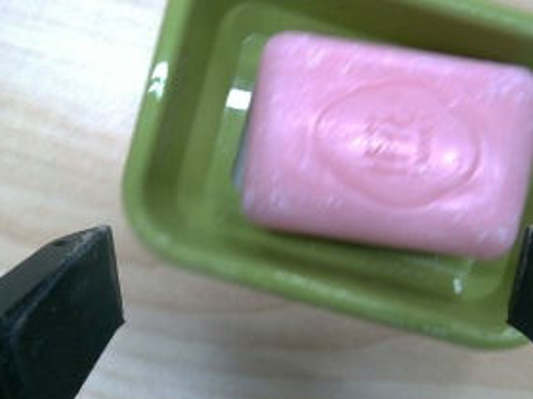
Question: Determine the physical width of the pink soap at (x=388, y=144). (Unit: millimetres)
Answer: about 51 millimetres

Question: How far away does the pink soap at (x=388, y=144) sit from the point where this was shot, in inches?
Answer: about 4.1 inches

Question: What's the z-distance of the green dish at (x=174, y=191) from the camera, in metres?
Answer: about 0.130 metres

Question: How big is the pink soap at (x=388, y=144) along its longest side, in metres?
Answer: about 0.075 metres

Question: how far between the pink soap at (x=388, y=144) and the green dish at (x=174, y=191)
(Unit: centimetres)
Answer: about 6.7 centimetres

